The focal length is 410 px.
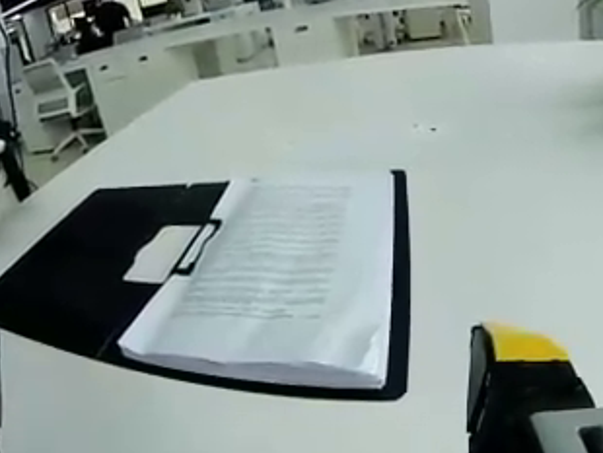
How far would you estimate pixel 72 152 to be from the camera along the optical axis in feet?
9.86

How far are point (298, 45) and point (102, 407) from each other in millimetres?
2440

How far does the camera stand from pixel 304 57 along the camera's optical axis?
2.40 metres

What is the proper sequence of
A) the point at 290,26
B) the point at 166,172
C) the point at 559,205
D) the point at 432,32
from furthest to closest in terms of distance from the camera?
the point at 432,32 > the point at 290,26 > the point at 166,172 > the point at 559,205

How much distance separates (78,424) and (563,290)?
0.40m

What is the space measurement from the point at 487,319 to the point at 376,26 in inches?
188.49

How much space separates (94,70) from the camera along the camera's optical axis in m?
2.59

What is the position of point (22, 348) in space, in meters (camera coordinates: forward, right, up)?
(0.330, -0.268, -0.137)

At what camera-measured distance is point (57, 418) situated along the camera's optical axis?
0.864 feet

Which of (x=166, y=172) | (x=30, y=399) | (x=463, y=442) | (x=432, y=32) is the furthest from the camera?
(x=432, y=32)

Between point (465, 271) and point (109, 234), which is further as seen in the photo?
point (109, 234)

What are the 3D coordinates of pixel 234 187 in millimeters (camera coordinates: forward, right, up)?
(531, -88, 51)

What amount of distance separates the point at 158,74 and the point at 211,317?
8.694 ft

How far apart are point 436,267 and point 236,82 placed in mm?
918

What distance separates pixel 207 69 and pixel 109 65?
0.83 metres

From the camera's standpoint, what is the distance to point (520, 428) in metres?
0.07

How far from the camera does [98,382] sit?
299 mm

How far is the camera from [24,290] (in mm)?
413

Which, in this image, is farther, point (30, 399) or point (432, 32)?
point (432, 32)

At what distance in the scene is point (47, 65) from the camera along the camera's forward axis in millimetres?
2675

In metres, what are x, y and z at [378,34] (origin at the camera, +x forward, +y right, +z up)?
(4.413, 0.980, 2.209)

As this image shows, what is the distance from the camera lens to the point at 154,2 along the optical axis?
5.02 metres

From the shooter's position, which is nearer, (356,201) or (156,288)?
(156,288)
